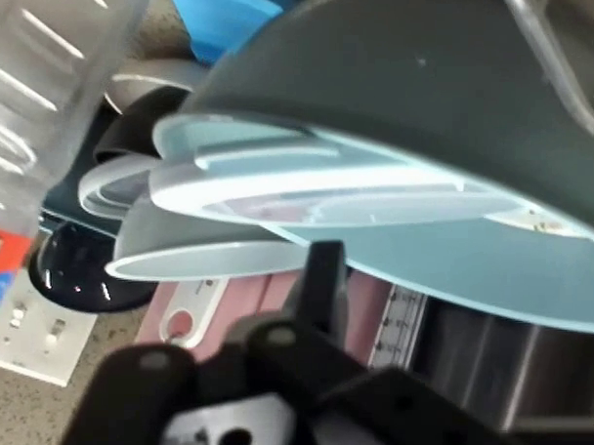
From the camera, how far is the bowl at (445, 63)? [cm] Number only.
21.7
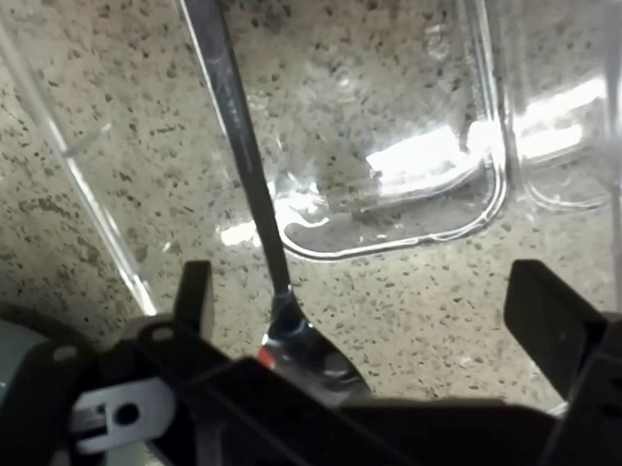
From the camera, how far is the point at (476, 355)? [cm] Number only.
26.1
